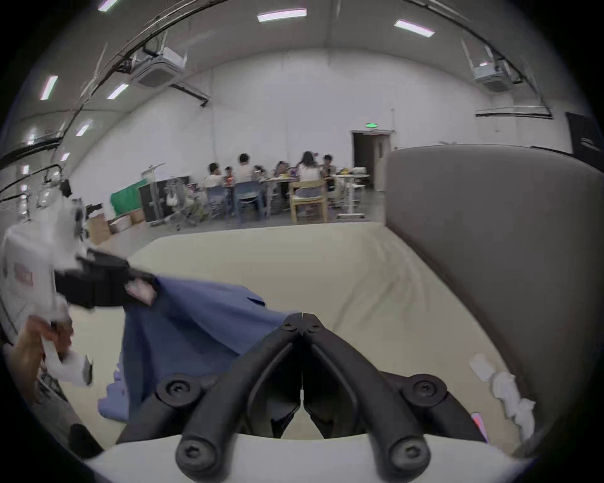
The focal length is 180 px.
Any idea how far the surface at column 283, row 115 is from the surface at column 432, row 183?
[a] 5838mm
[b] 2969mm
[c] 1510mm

a

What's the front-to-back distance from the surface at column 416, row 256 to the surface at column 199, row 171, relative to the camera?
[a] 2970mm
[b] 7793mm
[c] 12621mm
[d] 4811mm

d

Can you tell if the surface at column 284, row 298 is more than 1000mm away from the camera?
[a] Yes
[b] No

b

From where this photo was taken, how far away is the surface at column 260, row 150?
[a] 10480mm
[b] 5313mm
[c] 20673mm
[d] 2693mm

b

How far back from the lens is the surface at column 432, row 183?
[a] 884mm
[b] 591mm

b

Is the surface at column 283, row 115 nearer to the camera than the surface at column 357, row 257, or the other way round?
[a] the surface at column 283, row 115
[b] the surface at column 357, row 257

b

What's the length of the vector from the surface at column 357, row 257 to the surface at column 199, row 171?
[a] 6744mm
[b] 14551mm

a

